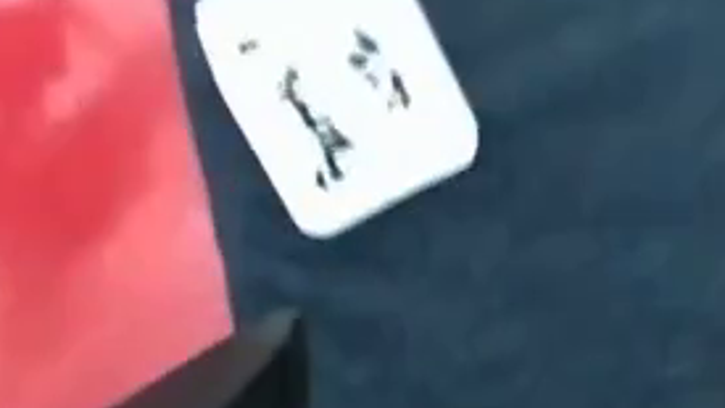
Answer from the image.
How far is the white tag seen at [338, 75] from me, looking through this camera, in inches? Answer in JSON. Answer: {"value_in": 5.9}
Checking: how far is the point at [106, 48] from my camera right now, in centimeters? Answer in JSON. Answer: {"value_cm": 18.0}
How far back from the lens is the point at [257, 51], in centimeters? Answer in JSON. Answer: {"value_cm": 14.9}
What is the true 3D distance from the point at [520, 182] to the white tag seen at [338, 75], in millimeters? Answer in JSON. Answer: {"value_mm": 39}
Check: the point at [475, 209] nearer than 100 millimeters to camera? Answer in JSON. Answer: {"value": false}
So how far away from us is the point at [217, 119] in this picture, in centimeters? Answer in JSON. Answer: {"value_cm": 16.5}
